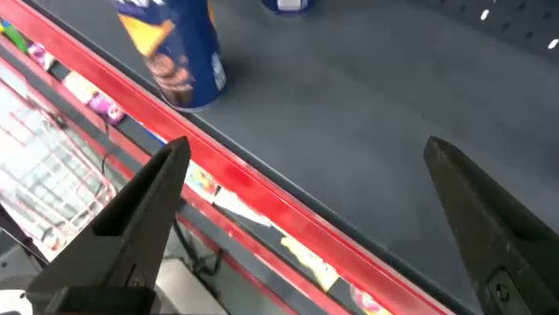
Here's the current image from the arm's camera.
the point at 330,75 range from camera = 30.8 centimetres.
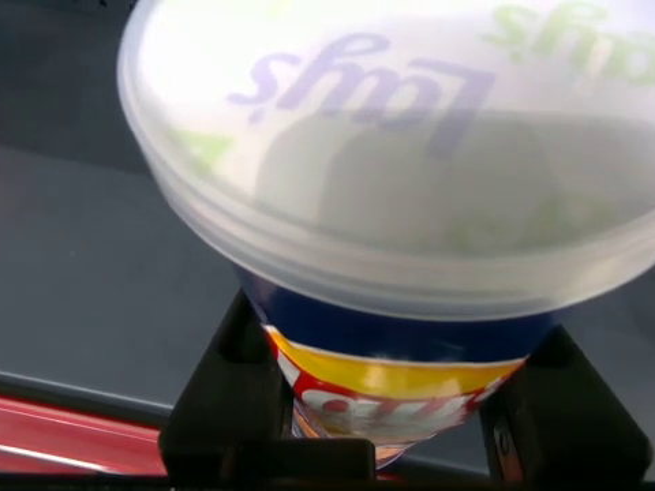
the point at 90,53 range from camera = 36.1 centimetres.
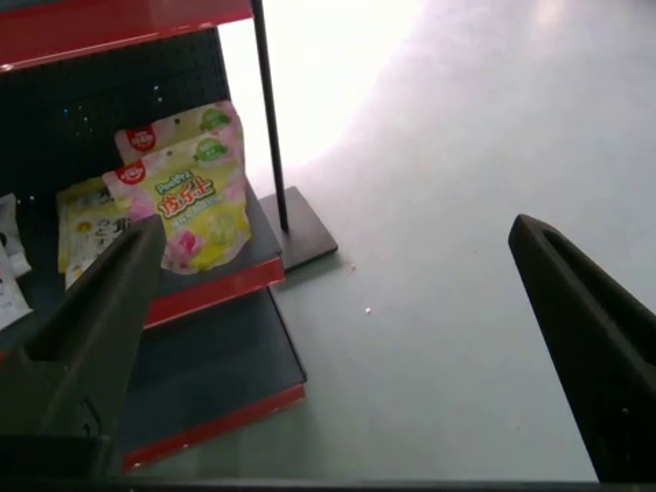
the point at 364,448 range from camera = 103.1 centimetres.
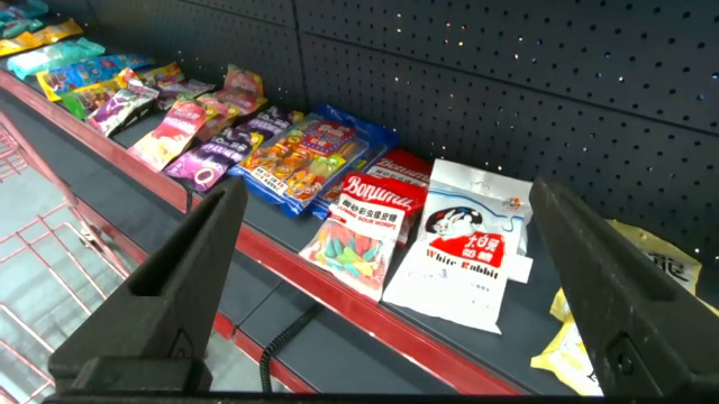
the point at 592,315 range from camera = 9.2 centimetres.
